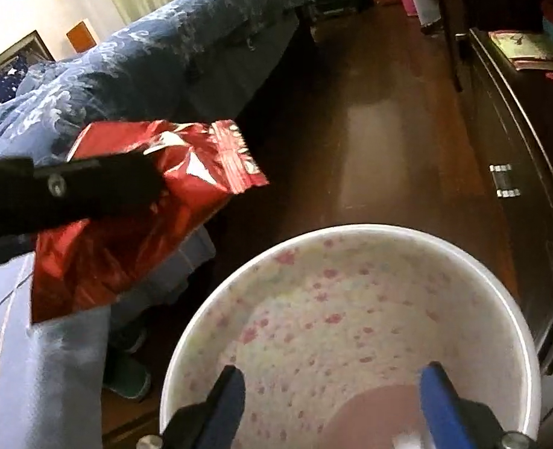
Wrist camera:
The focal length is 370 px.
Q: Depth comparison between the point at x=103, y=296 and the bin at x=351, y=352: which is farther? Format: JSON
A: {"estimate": "bin at x=351, y=352"}
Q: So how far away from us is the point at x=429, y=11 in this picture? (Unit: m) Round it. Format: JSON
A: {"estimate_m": 1.54}
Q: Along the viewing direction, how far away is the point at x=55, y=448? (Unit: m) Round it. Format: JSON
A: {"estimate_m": 0.13}
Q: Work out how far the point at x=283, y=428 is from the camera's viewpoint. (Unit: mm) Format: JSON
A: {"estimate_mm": 305}
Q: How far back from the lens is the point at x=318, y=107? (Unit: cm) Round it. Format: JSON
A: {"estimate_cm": 136}
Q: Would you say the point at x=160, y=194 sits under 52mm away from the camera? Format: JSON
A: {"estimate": false}
